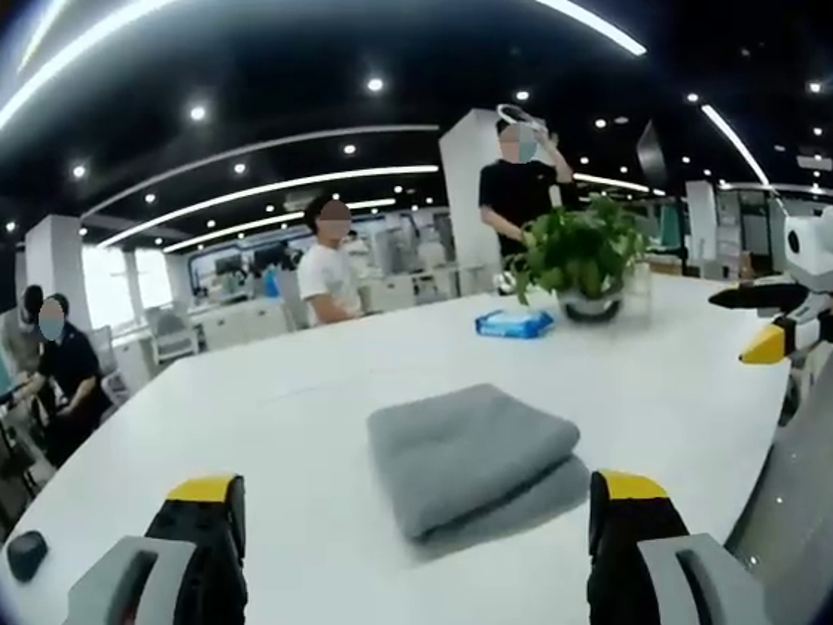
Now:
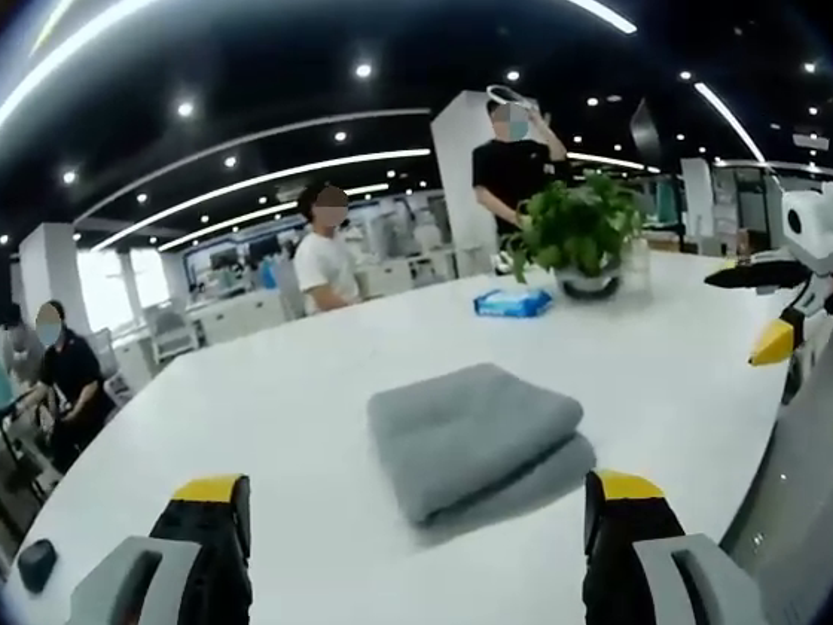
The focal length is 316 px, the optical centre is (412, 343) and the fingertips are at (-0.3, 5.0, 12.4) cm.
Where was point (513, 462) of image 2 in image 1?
[510, 482]
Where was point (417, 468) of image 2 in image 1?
[416, 484]
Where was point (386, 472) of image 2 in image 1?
[384, 487]
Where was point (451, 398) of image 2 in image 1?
[451, 416]
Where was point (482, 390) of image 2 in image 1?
[482, 410]
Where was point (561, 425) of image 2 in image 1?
[557, 447]
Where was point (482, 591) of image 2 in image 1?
[476, 606]
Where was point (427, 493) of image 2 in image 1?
[425, 509]
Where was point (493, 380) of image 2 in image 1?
[492, 400]
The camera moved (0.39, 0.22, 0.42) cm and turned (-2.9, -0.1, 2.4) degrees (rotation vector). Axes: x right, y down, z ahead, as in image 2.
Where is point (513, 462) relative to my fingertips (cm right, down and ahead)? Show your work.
In image 1: (510, 482)
Lens distortion: too large to triangulate
Depth by eye ≈ 23.1 cm
Right of the camera ≈ 8.1 cm
Down from the camera ≈ 9.5 cm
From the fingertips = (right, down, depth) - fingertips = (8.1, 9.5, 23.1) - (-0.3, 5.0, 12.4) = (8.4, 4.5, 10.7) cm
Would closing now pinch that exact spot? no
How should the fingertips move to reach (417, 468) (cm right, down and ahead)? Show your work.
In image 1: (416, 484)
Lens distortion: small
With the camera's turn undone = (416, 484) rotated by (2.9, 0.1, -2.4) degrees = (422, 465)
Parallax in x = 422 - 417 = 5 px, too small to triangulate
Depth by eye ≈ 24.6 cm
Right of the camera ≈ 0.4 cm
Down from the camera ≈ 10.2 cm
From the fingertips = (right, down, depth) - fingertips = (0.4, 10.2, 24.6) - (-0.3, 5.0, 12.4) = (0.7, 5.2, 12.2) cm
Would closing now pinch that exact spot? no
